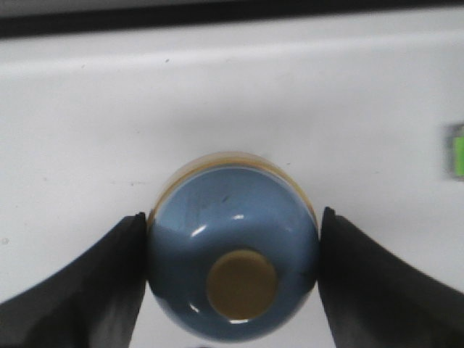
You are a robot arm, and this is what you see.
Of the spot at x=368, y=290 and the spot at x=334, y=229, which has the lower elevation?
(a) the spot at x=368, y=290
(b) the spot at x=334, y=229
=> b
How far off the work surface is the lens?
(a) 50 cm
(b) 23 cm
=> b
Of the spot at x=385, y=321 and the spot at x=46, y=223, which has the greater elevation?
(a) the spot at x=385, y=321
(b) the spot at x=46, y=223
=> a
